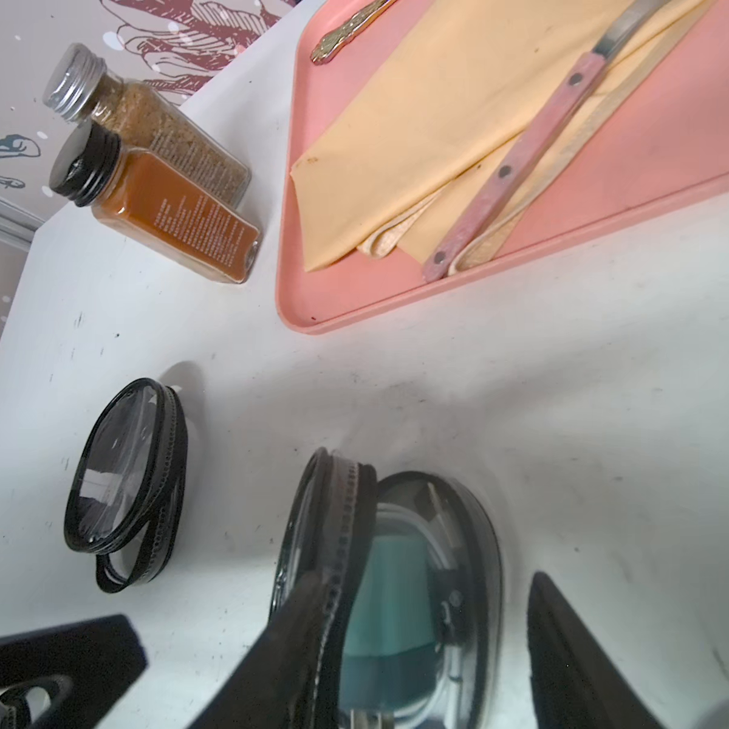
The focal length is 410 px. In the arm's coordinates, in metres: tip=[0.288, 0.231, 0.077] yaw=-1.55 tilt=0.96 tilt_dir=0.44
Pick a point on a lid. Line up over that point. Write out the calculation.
Lid: pixel (88, 155)
Where the gripper would land: (517, 574)
Offset right in the picture ~ -0.179 m
Offset up in the picture ~ 0.180 m
Picture right, in the arm's axes = (cos(yaw), sin(yaw)) = (cos(-1.55), sin(-1.55)) = (0.021, -1.000)
Picture up, in the arm's axes = (-sin(yaw), cos(yaw)) = (1.000, 0.021)
Move = offset right * picture right + offset up * picture up = -0.179 * (0.021, -1.000) + 0.180 * (1.000, 0.021) = (0.176, 0.183) m
Target = tip + move = (0.288, 0.231) + (0.176, 0.183) = (0.464, 0.414) m
Distance to move = sqrt(0.176**2 + 0.183**2) = 0.254 m
Lined up before the move (within 0.02 m)? 0.254 >= 0.02, so no
